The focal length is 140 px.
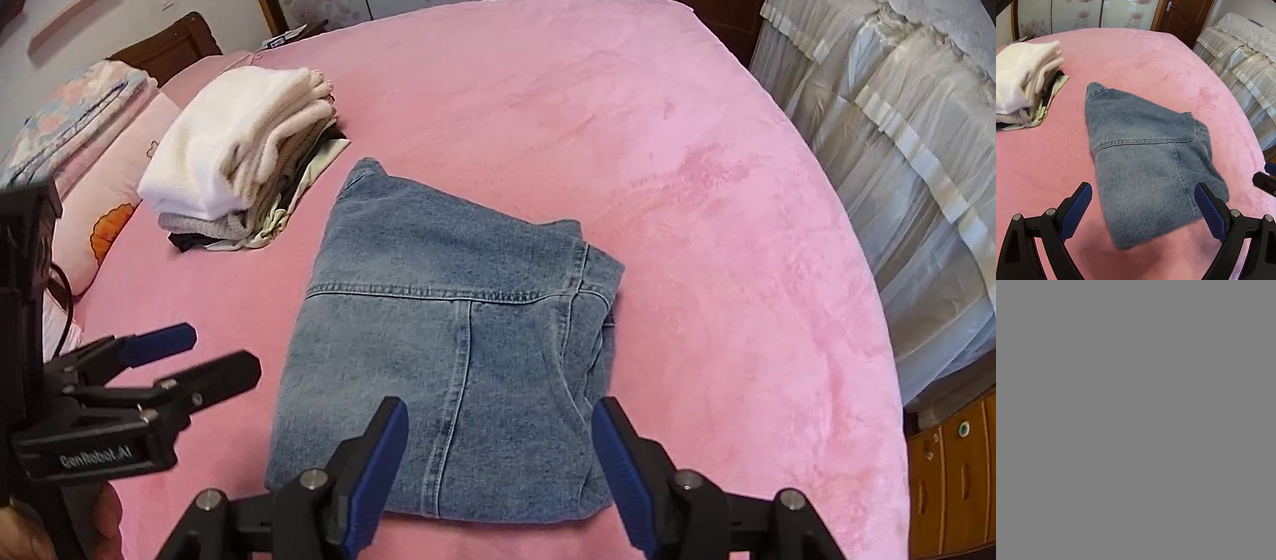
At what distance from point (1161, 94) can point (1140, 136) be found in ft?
0.709

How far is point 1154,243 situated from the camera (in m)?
0.205

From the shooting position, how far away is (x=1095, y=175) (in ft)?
0.874

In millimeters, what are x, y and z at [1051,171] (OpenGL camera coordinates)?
(-187, -67, -252)

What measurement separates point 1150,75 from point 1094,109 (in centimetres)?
29.9

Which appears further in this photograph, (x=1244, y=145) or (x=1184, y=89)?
(x=1184, y=89)

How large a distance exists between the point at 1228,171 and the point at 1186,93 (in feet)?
1.028

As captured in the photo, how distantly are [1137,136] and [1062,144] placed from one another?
18.0 cm

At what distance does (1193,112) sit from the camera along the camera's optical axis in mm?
414

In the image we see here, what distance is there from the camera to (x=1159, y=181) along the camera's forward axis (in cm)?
25.8

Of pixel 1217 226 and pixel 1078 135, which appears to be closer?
pixel 1217 226

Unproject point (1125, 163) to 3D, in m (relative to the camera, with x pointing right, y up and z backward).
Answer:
(-0.020, -0.046, -0.263)

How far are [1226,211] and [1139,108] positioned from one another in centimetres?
28.8

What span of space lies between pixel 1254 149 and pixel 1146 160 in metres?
0.459

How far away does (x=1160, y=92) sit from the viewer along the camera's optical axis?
44.1 centimetres

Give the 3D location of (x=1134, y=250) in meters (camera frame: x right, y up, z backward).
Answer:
(-0.006, -0.206, -0.194)

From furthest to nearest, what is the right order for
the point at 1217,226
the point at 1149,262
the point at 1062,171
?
the point at 1062,171 > the point at 1149,262 > the point at 1217,226

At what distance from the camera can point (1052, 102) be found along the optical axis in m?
0.355

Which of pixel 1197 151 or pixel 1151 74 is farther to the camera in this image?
pixel 1151 74

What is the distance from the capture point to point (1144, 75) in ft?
1.602

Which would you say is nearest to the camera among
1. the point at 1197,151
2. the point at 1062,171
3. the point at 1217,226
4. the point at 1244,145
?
the point at 1217,226

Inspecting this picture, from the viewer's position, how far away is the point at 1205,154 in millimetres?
300

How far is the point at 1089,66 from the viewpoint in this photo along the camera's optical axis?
489 millimetres
